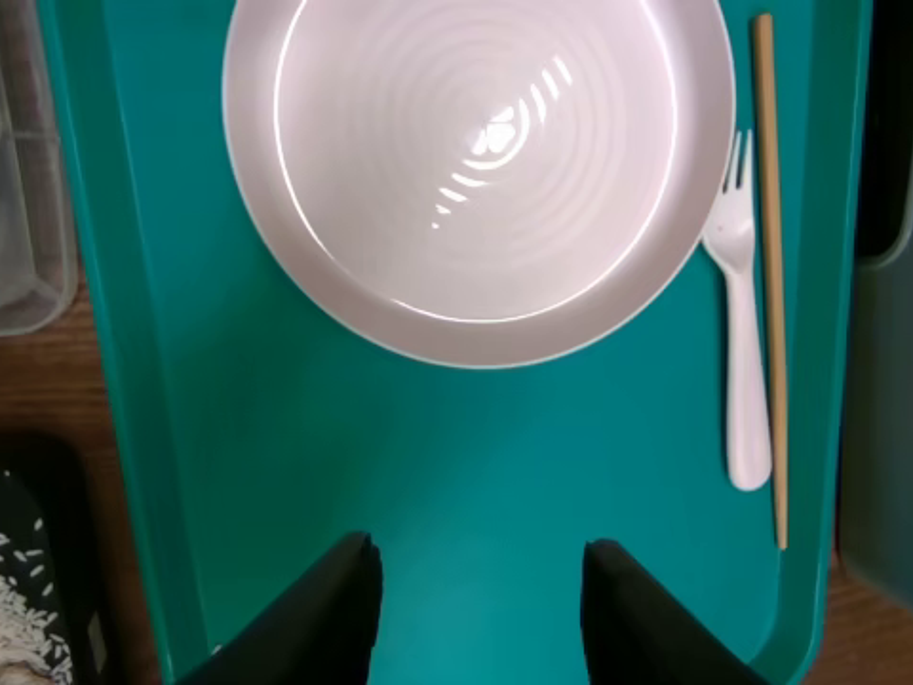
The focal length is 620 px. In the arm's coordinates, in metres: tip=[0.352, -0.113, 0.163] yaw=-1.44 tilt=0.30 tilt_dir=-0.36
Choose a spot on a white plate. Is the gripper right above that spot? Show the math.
White plate: at (478, 141)
Where the gripper would land: (426, 360)
Gap right in the picture ≈ 0.022 m
Gap up in the picture ≈ 0.084 m
Picture right, in the arm's axes = (cos(yaw), sin(yaw)) = (cos(-1.44), sin(-1.44)) = (0.130, -0.991)
Picture up, in the arm's axes = (-sin(yaw), cos(yaw)) = (0.991, 0.130)
Move = gap right × picture right + gap up × picture up = 0.022 × (0.130, -0.991) + 0.084 × (0.991, 0.130) = (0.086, -0.011) m
Goal = tip + move = (0.352, -0.113) + (0.086, -0.011) = (0.438, -0.124) m
Length of the move = √(0.086² + (-0.011)²) = 0.087 m
Lined up (within 0.02 m)? 0.087 ≥ 0.02, so no
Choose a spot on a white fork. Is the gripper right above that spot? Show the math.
White fork: at (729, 236)
Where the gripper would land: (426, 360)
Gap right in the picture ≈ 0.128 m
Gap up in the picture ≈ 0.048 m
Picture right, in the arm's axes = (cos(yaw), sin(yaw)) = (cos(-1.44), sin(-1.44)) = (0.130, -0.991)
Picture up, in the arm's axes = (-sin(yaw), cos(yaw)) = (0.991, 0.130)
Move = gap right × picture right + gap up × picture up = 0.128 × (0.130, -0.991) + 0.048 × (0.991, 0.130) = (0.064, -0.121) m
Goal = tip + move = (0.352, -0.113) + (0.064, -0.121) = (0.416, -0.234) m
Length of the move = √(0.064² + (-0.121)²) = 0.137 m
Lined up (within 0.02 m)? 0.137 ≥ 0.02, so no
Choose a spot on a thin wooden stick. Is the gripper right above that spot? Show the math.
Thin wooden stick: at (767, 78)
Where the gripper would land: (426, 360)
Gap right in the picture ≈ 0.140 m
Gap up in the picture ≈ 0.111 m
Picture right, in the arm's axes = (cos(yaw), sin(yaw)) = (cos(-1.44), sin(-1.44)) = (0.130, -0.991)
Picture up, in the arm's axes = (-sin(yaw), cos(yaw)) = (0.991, 0.130)
Move = gap right × picture right + gap up × picture up = 0.140 × (0.130, -0.991) + 0.111 × (0.991, 0.130) = (0.128, -0.124) m
Goal = tip + move = (0.352, -0.113) + (0.128, -0.124) = (0.480, -0.237) m
Length of the move = √(0.128² + (-0.124)²) = 0.178 m
Lined up (within 0.02 m)? 0.178 ≥ 0.02, so no
